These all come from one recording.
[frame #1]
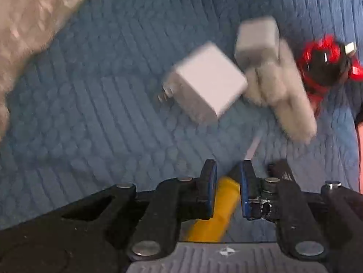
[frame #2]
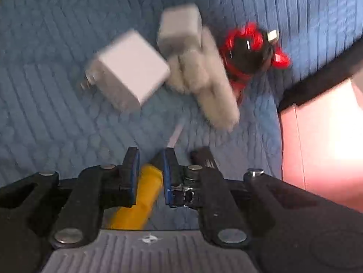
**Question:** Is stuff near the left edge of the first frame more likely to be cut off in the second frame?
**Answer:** yes

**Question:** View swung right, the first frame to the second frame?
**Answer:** yes

